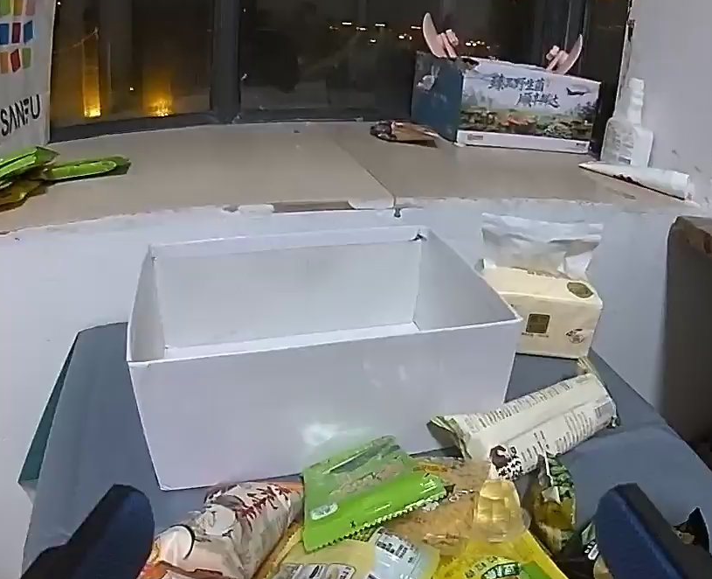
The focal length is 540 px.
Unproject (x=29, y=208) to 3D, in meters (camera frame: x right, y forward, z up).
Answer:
(-0.405, 0.575, 0.107)

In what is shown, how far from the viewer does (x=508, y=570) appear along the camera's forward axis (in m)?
0.29

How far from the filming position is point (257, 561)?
27.4 centimetres

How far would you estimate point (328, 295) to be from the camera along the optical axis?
567 millimetres

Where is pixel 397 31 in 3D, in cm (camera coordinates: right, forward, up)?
(8.2, 105.5, 55.2)

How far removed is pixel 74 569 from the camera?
74 millimetres

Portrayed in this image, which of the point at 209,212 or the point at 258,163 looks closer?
the point at 209,212

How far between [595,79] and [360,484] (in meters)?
1.05

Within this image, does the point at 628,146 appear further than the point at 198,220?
Yes

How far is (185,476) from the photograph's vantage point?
1.226 ft

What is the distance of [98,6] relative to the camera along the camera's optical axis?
34.71 inches

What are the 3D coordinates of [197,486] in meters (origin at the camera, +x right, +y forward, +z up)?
(-0.123, 0.381, -0.149)

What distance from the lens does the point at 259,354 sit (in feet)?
1.12

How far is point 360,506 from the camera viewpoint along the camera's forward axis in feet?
0.90

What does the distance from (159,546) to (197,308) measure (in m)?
0.32

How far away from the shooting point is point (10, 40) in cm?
69.3

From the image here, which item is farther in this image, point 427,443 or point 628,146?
point 628,146

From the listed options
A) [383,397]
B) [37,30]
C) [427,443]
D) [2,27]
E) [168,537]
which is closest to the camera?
[168,537]

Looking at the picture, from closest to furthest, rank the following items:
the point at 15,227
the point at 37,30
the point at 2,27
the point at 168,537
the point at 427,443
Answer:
the point at 168,537
the point at 427,443
the point at 15,227
the point at 2,27
the point at 37,30

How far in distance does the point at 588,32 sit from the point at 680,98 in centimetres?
36.6

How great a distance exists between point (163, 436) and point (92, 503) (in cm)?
9.0

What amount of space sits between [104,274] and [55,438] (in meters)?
0.21

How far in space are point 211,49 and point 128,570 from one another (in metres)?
1.07
